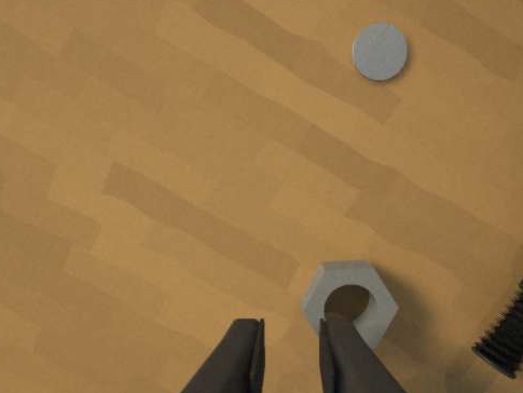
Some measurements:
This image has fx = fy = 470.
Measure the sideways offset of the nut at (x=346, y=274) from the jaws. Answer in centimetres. 2.1 centimetres to the right
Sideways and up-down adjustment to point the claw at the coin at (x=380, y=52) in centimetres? 3.3 centimetres to the right, then 10.1 centimetres up
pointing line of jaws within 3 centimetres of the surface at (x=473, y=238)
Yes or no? no
